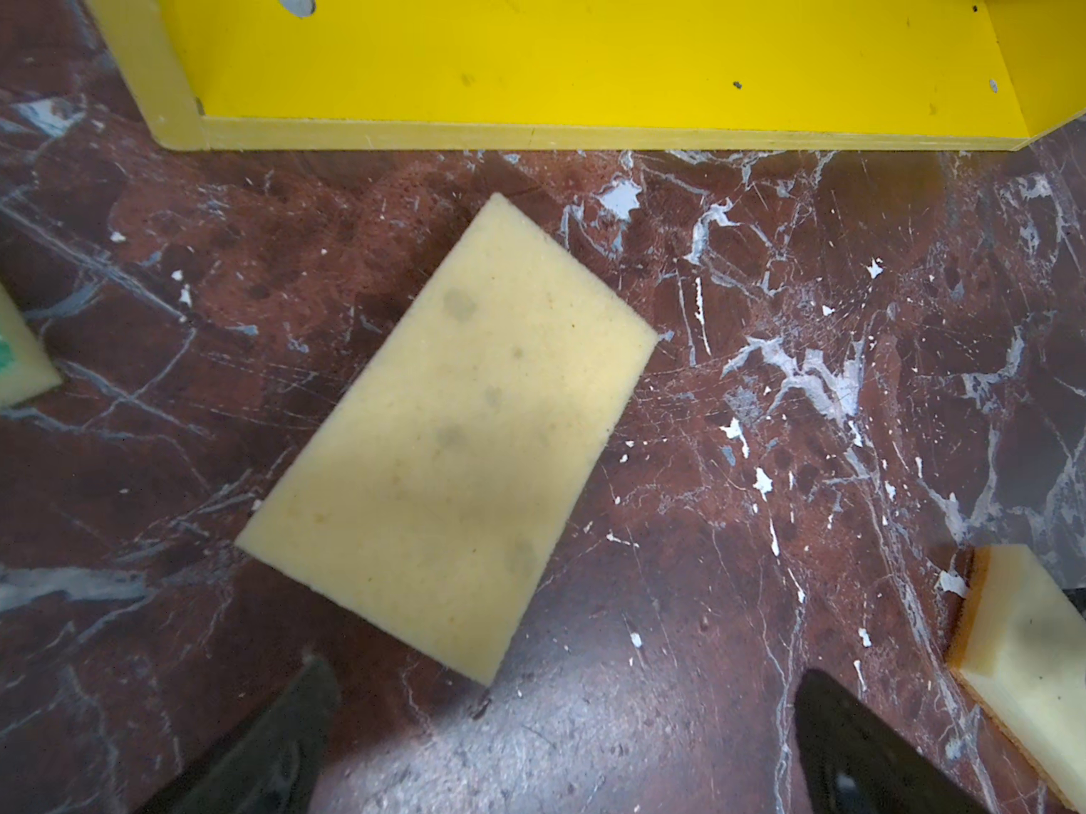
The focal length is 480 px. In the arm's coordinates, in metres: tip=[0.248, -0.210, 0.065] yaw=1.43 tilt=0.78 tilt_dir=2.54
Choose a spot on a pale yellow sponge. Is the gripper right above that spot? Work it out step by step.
Pale yellow sponge: at (449, 422)
Where the gripper would land: (498, 660)
Error right in the picture ≈ -0.016 m
Error up in the picture ≈ 0.058 m
Picture right, in the arm's axes = (cos(yaw), sin(yaw)) = (cos(1.43), sin(1.43)) = (0.140, 0.990)
Picture up, in the arm's axes = (-sin(yaw), cos(yaw)) = (-0.990, 0.140)
Move = error right × picture right + error up × picture up = -0.016 × (0.140, 0.990) + 0.058 × (-0.990, 0.140) = (-0.060, -0.008) m
Goal = tip + move = (0.248, -0.210) + (-0.060, -0.008) = (0.188, -0.218) m
Distance to move = √((-0.060)² + (-0.008)²) = 0.061 m
Lined up (within 0.02 m)? 0.061 ≥ 0.02, so no
